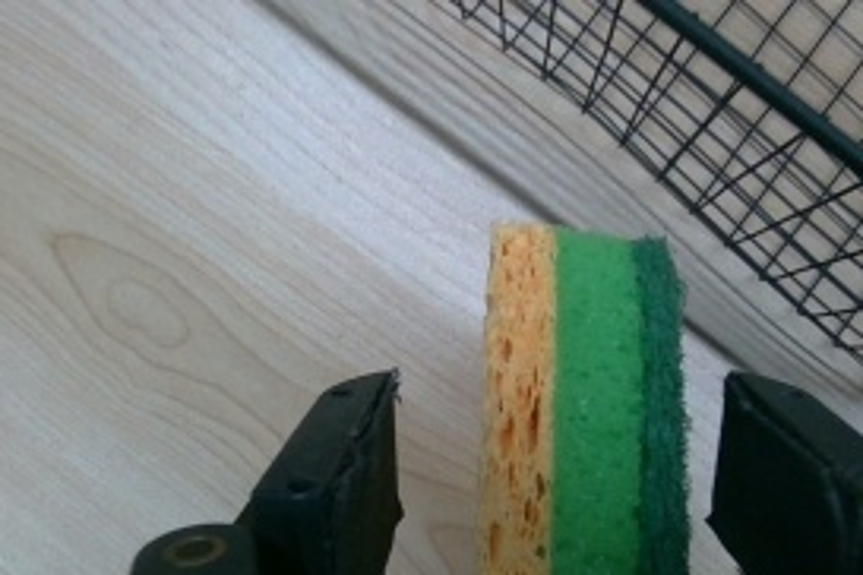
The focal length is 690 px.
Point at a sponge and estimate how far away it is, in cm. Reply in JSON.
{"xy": [583, 519], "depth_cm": 8.1}
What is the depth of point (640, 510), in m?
0.082
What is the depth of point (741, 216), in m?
0.183
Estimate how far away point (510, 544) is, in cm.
8.0
